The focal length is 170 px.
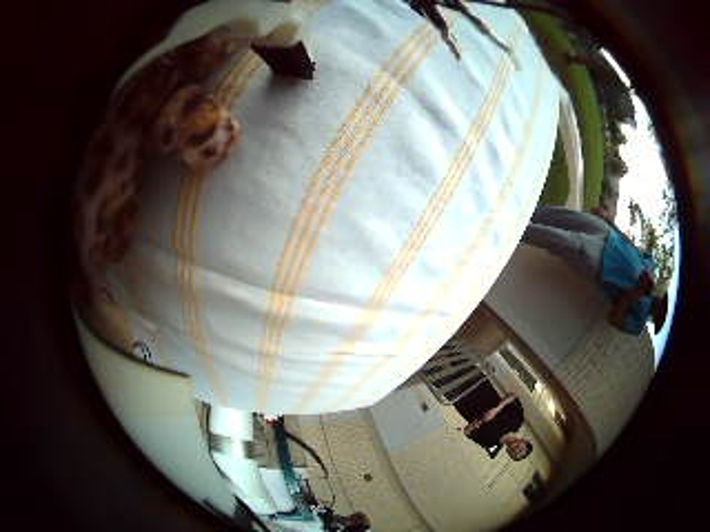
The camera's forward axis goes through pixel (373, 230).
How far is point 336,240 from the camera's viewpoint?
0.284ft

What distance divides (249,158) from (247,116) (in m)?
0.019

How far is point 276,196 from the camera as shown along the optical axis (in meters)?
0.067

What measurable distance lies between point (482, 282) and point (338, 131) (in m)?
0.201

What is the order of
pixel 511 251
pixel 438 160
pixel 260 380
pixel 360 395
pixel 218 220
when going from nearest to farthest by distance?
pixel 218 220
pixel 438 160
pixel 260 380
pixel 511 251
pixel 360 395

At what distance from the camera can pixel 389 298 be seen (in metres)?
0.121

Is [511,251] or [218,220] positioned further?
[511,251]

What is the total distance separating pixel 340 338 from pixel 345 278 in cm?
6.1

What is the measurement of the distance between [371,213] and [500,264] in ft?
0.596

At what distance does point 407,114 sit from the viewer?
6.9 cm

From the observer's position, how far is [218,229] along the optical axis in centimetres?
6.2

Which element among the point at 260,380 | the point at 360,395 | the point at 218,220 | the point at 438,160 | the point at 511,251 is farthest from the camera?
the point at 360,395

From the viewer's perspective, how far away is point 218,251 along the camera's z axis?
6.6 centimetres

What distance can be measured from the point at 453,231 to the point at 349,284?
8.2 cm

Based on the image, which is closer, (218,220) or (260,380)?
(218,220)

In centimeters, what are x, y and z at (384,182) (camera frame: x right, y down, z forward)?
(0.7, -3.2, 8.2)

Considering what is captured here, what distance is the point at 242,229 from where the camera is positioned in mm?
67

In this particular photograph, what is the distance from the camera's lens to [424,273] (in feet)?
0.402

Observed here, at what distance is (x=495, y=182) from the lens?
0.358ft

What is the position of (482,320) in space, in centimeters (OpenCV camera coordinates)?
(177.2, 119.5, 220.9)

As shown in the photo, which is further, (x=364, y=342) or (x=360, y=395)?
(x=360, y=395)

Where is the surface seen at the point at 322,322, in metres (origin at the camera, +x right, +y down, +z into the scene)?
(-0.034, 0.055, 0.109)

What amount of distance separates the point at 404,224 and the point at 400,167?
0.033m
